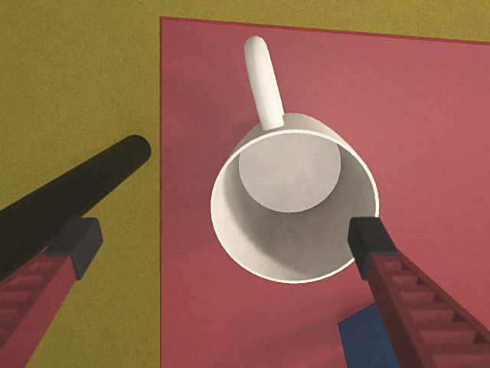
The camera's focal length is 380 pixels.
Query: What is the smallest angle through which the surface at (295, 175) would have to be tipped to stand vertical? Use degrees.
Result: 90°.
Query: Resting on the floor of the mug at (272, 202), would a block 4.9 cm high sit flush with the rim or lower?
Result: Yes.
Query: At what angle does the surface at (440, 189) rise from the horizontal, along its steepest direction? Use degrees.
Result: 0°.
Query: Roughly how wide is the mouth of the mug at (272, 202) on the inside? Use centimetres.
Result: 7.1 cm.
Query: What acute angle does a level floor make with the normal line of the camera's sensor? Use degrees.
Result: 70°.
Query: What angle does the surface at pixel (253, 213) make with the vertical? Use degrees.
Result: 5°.
